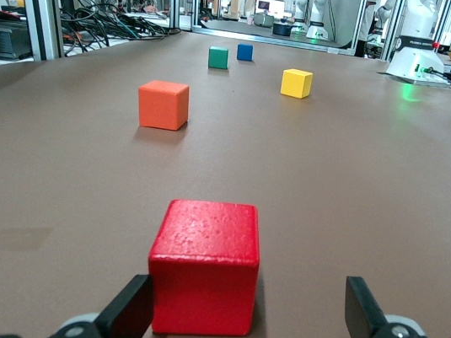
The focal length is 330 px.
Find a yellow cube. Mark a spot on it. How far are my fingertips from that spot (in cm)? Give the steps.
Where the fingertips would meet: pixel (250, 283), depth ≈ 16.4 cm
Yellow cube: pixel (297, 81), depth ≈ 66.8 cm
Forward = object depth - fingertip depth = 66.8 - 16.4 = 50.4 cm
Right of the fingertips ≈ 6.4 cm
Down from the fingertips ≈ -22.4 cm
Straight-line distance = sqrt(forward^2 + right^2 + down^2) = sqrt(50.4^2 + 6.4^2 + (-22.4)^2) = 55.5 cm
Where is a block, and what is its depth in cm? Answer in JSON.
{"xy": [203, 258], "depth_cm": 14.4}
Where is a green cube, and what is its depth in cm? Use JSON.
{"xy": [218, 56], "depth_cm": 87.0}
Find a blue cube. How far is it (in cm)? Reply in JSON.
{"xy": [244, 55], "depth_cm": 108.4}
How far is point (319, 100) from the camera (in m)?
0.684
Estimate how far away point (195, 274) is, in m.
0.144
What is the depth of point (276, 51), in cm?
146.4
